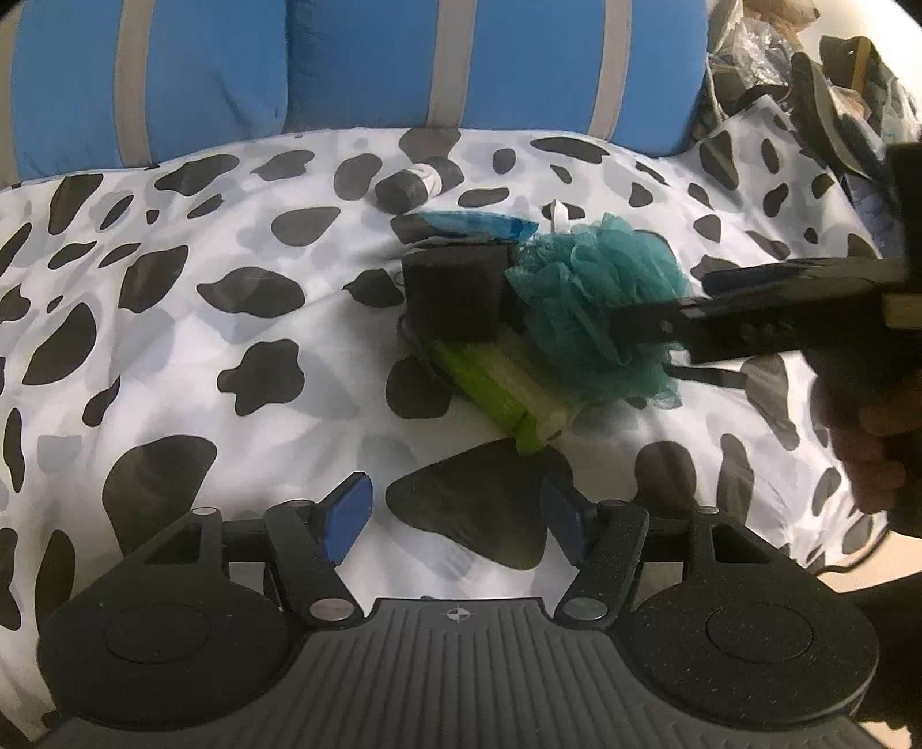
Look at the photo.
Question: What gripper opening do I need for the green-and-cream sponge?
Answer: 4.1 cm

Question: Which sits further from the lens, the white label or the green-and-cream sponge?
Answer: The white label

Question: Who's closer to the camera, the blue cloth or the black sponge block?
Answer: The black sponge block

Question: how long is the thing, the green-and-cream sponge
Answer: 7.9 cm

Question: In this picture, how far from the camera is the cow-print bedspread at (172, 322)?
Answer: 25.6 cm

